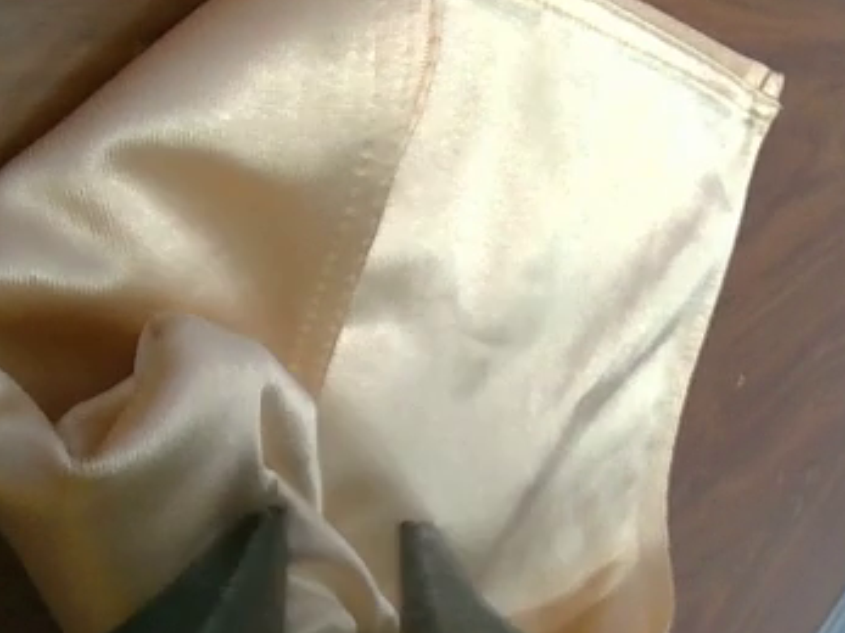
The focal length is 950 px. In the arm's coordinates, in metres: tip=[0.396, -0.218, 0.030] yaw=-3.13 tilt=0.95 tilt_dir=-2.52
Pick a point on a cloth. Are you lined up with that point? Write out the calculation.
Cloth: pixel (366, 264)
Spot straight below the gripper: (251, 496)
Gap right in the image ≈ 0.020 m
Gap up in the image ≈ 0.038 m
Image right, in the arm's axes = (cos(yaw), sin(yaw)) = (cos(-3.13), sin(-3.13)) = (-1.000, -0.012)
Image up, in the arm's axes = (-sin(yaw), cos(yaw)) = (0.012, -1.000)
Move = gap right × image right + gap up × image up = 0.020 × (-1.000, -0.012) + 0.038 × (0.012, -1.000) = (-0.020, -0.038) m
Goal = tip + move = (0.396, -0.218) + (-0.020, -0.038) = (0.376, -0.256) m
Length of the move = √((-0.020)² + (-0.038)²) = 0.043 m
Lined up (within 0.02 m)? 0.043 ≥ 0.02, so no
